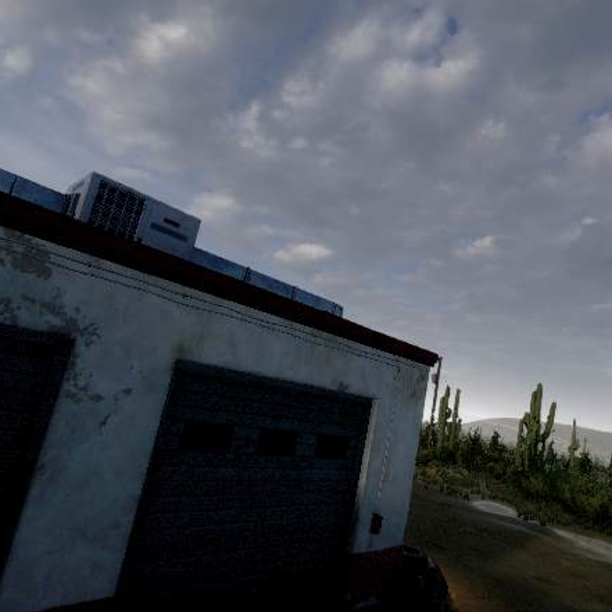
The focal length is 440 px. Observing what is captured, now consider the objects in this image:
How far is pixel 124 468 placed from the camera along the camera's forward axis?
4606 mm

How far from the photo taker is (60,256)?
4.22m

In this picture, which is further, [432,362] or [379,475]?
[432,362]

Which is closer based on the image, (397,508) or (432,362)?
(397,508)

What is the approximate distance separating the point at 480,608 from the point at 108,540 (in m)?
7.17

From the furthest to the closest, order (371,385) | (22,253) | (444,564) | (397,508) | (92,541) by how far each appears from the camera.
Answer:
(444,564) → (397,508) → (371,385) → (92,541) → (22,253)

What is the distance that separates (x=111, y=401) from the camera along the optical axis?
4526 mm

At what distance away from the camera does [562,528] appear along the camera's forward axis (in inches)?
759

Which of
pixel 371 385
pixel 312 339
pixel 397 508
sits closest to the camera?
pixel 312 339

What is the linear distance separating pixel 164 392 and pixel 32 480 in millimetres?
1332

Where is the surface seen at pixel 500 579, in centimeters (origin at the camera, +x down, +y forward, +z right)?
(648, 1023, 463)

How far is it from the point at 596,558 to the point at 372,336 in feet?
45.4

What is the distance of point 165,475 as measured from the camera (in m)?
5.07

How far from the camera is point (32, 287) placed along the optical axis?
13.4 feet

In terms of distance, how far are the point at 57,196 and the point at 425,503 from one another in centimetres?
1763

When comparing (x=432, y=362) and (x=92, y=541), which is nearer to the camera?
(x=92, y=541)

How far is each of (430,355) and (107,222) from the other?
5.75 metres

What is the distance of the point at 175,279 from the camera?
4896 mm

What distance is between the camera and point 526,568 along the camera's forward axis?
38.3ft

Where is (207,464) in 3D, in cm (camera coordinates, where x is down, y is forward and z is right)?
(189, 540, -115)

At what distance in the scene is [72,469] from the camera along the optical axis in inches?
170

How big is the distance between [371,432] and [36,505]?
4619mm

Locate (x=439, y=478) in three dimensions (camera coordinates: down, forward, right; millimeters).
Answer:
(11118, 28099, 8678)
